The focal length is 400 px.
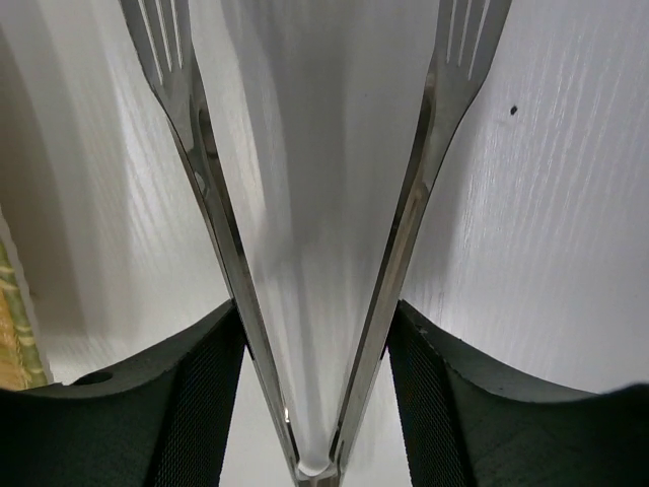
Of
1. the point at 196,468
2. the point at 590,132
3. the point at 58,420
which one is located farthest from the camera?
the point at 590,132

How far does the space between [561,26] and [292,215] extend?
9.4 centimetres

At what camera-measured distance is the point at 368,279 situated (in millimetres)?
150

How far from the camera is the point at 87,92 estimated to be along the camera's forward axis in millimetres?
125

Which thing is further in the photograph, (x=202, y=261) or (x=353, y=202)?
(x=202, y=261)

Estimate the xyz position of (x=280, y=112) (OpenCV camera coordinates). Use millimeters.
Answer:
(-13, -41, 121)

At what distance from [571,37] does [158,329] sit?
18.4cm

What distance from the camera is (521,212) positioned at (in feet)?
0.422

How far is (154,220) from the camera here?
0.148 metres

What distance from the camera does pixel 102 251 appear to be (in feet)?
0.521

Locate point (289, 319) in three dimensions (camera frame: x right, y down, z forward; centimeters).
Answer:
(-1.5, 3.0, 16.6)

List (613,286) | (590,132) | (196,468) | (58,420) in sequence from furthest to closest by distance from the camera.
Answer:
(613,286)
(590,132)
(196,468)
(58,420)

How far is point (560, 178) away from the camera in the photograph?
12.1 centimetres

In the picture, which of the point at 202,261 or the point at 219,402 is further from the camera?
the point at 202,261

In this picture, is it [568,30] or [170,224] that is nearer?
[568,30]

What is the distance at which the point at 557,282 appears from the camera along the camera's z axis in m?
0.141

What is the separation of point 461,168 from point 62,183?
140mm

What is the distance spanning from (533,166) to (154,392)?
118mm

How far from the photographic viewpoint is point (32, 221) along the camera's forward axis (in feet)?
0.509

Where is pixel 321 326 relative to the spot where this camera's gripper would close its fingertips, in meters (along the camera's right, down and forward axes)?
(0.003, 0.013, 0.017)

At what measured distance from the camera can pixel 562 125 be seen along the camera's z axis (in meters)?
0.113

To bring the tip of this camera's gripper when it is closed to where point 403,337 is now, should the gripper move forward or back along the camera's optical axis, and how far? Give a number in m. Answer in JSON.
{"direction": "back", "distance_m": 0.033}

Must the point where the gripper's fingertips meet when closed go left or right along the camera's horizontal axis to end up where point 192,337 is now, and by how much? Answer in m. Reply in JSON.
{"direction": "left", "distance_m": 0.029}

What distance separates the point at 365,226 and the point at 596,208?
7.4 centimetres

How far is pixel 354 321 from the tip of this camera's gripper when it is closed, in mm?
23

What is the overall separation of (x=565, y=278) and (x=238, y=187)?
0.391 ft

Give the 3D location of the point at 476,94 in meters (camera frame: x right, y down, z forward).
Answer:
(0.042, -0.042, 0.110)
